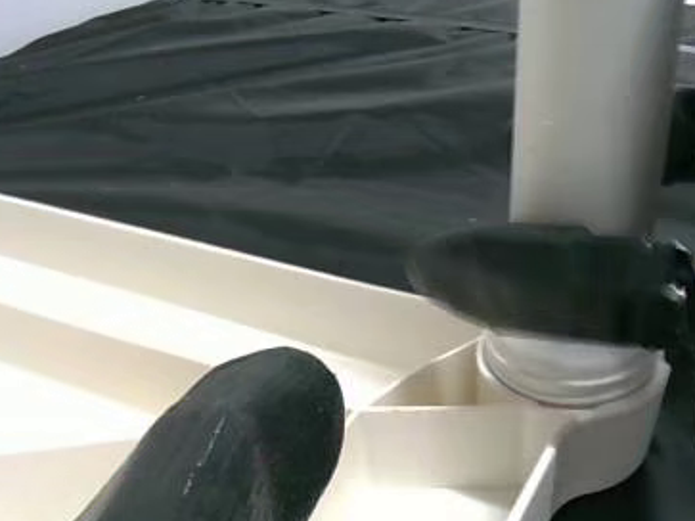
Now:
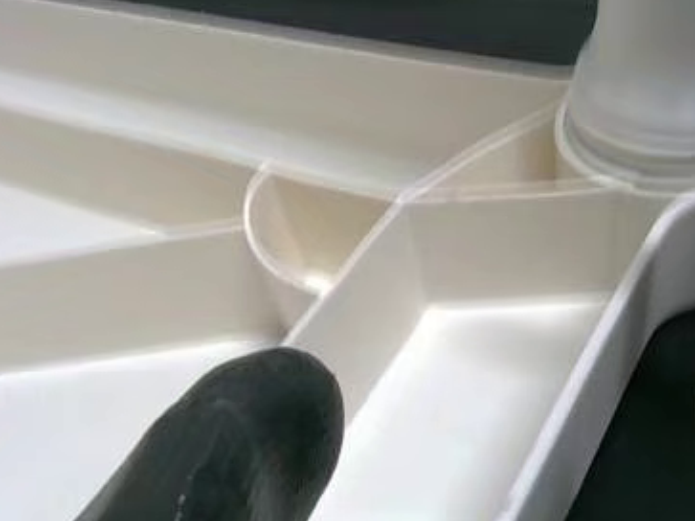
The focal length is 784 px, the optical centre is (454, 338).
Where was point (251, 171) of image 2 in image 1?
hidden
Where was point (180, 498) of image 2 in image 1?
on the gripper
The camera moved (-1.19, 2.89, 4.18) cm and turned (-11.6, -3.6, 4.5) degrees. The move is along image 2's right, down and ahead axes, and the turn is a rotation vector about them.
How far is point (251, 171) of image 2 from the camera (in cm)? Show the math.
In image 1: hidden, so can't triangulate
Depth ≈ 20.4 cm
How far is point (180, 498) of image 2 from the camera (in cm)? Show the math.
In image 1: it moves with the camera, so can't triangulate
Depth ≈ 6.4 cm
